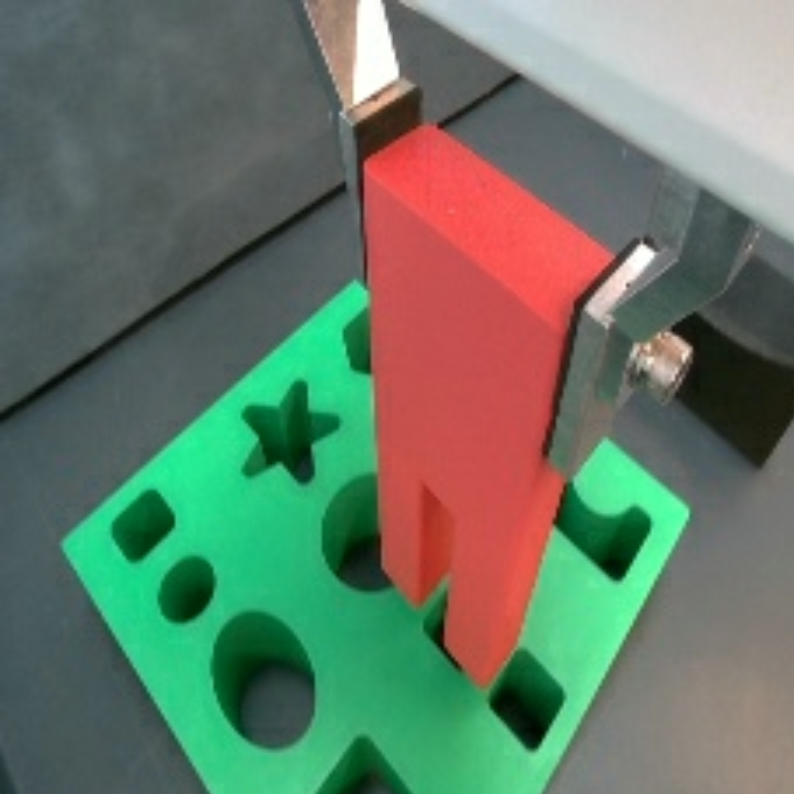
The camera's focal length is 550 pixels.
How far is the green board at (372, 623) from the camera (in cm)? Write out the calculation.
Physical size ≈ 23.6 cm
Endpoints: (135, 476), (565, 744)
Apparent size = √((565 − 135)² + (744 − 476)²) = 507 px
Distance = focal length × physical size / apparent size = 550 × 23.6 / 507 = 25.6 cm
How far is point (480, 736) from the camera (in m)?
0.23
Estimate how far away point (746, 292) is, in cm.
40.9
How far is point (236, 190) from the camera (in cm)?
43.2
